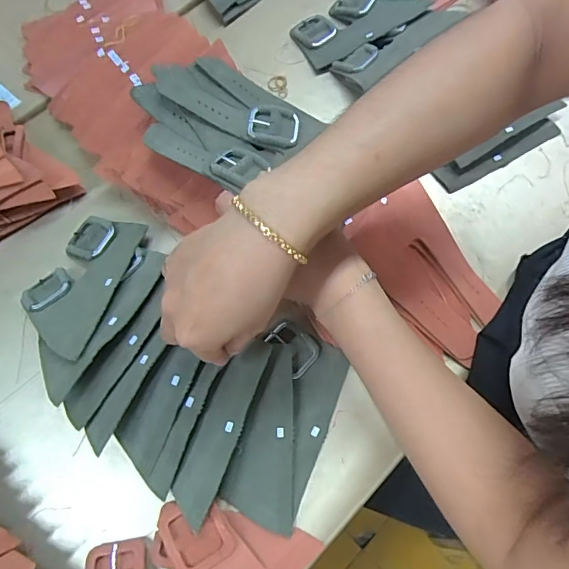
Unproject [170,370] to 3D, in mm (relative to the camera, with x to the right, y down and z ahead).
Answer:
(-96, 72, 376)

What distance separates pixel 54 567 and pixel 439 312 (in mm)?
379

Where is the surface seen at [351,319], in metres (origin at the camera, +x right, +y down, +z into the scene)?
(0.044, 0.023, 0.290)

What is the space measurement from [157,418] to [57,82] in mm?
386

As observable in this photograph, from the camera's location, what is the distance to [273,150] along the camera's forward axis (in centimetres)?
39.8

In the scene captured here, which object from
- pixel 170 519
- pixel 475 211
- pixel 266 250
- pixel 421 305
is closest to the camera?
pixel 266 250

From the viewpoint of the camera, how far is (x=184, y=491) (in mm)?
350

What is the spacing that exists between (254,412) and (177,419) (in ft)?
0.209

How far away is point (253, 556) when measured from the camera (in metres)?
0.349

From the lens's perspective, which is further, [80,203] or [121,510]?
[80,203]

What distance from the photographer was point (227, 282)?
0.817ft

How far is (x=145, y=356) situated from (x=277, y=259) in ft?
0.614

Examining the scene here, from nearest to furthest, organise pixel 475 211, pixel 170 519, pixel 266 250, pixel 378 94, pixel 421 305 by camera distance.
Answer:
pixel 266 250 → pixel 378 94 → pixel 170 519 → pixel 421 305 → pixel 475 211

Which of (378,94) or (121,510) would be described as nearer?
(378,94)

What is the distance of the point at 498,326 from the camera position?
40.0 cm

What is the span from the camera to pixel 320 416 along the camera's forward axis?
0.391m

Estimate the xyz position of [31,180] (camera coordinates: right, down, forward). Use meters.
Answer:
(-0.239, -0.098, 0.423)

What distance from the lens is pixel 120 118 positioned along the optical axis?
44.1 centimetres

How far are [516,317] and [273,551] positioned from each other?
0.929 ft

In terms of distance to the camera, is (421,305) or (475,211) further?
(475,211)

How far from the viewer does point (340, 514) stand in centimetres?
36.7

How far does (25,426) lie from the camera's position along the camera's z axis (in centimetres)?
39.1

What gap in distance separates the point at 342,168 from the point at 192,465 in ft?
0.844
